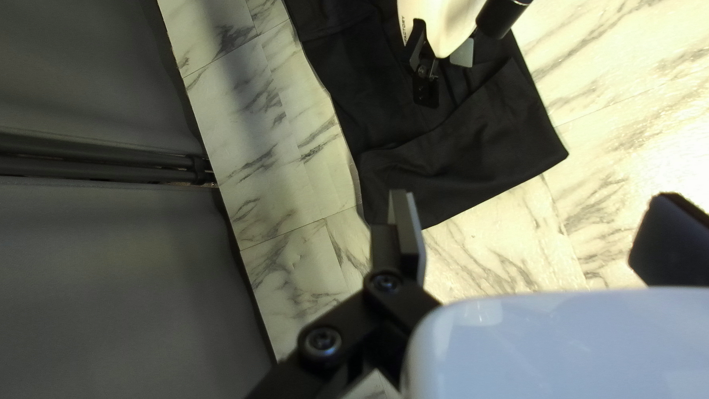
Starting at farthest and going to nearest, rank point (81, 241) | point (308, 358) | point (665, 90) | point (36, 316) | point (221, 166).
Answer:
point (221, 166), point (665, 90), point (81, 241), point (36, 316), point (308, 358)

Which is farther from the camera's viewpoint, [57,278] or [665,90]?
[665,90]

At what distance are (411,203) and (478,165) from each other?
16.40 inches

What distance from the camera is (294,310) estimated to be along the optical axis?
626mm

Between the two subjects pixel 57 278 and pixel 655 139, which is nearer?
pixel 57 278

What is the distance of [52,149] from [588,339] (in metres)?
0.535

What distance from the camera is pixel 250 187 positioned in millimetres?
644

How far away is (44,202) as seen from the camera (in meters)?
0.418

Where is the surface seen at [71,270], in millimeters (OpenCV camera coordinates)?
(-296, 64, 414)

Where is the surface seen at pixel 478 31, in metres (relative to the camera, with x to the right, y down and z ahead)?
(0.161, -0.233, 0.524)

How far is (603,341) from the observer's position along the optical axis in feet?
0.221

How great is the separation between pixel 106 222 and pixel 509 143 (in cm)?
50.3

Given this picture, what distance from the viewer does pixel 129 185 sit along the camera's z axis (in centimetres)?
52.9

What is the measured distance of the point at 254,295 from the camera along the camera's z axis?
0.648 meters

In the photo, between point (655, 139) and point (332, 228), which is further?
point (332, 228)

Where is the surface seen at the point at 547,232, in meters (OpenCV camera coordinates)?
(0.247, 0.030, 0.515)

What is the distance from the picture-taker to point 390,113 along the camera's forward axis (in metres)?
0.558

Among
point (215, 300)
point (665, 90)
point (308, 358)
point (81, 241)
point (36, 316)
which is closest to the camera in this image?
point (308, 358)

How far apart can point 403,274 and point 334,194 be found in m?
0.500

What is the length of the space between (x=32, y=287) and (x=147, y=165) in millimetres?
242

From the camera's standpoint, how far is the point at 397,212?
125 millimetres

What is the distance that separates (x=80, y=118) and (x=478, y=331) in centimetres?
58.2

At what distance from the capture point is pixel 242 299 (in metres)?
0.641
